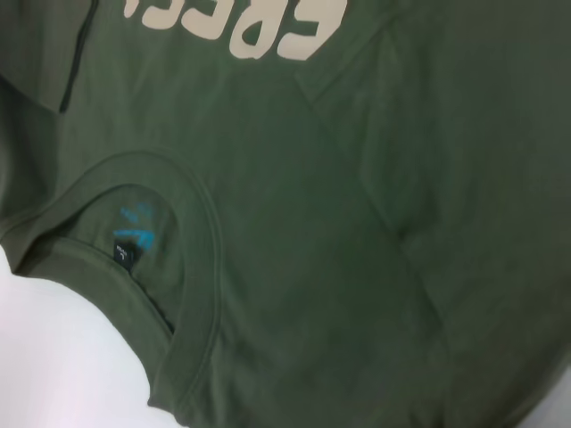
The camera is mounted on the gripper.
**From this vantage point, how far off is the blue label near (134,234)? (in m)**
0.315 metres, roughly.

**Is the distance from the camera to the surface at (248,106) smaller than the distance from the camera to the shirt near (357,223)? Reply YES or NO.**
NO

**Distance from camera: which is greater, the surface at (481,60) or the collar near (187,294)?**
The more distant is the collar near (187,294).

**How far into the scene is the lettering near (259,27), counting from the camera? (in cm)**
28.9 centimetres from the camera.

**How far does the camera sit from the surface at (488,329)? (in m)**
That's 0.198 metres.

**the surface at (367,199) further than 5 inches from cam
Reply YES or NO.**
YES

